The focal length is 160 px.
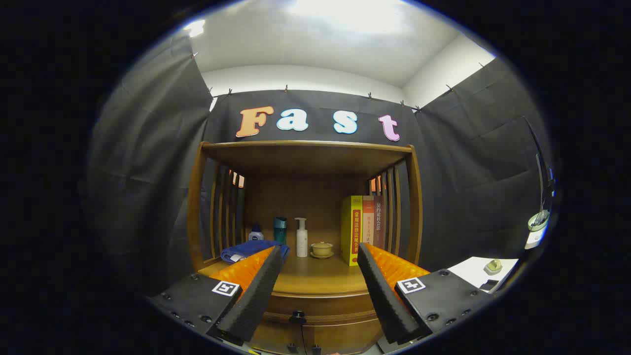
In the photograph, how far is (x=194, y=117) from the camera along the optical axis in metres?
0.910

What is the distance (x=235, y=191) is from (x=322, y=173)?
354 millimetres

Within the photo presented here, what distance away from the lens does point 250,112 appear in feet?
4.191

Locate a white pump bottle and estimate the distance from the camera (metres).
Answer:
[301, 237], 0.608 metres

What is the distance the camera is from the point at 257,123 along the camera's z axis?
1265 millimetres

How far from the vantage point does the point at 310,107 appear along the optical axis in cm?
144.4

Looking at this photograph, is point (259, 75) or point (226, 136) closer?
point (226, 136)

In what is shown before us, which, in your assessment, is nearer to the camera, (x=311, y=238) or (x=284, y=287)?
(x=284, y=287)

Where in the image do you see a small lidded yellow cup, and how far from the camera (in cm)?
(322, 249), 56.3 cm

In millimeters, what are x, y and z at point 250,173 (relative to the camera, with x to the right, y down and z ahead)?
(-289, -48, 623)

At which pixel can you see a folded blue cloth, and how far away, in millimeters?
(249, 250), 429 millimeters

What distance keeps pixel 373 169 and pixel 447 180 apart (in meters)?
1.128

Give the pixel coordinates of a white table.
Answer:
[469,269]

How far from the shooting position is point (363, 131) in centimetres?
147.1

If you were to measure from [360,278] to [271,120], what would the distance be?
1.459 meters

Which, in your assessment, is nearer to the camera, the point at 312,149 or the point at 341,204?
the point at 312,149

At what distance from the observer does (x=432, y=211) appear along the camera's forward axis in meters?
1.238

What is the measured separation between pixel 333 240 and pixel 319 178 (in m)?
0.317

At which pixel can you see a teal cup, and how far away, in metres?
(280,230), 0.603 metres

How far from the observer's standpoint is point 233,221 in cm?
53.5

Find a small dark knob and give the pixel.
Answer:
(297, 315)

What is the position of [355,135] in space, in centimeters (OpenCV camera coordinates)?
(33.3, -52.7, 144.3)

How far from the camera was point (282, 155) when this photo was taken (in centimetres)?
43.6
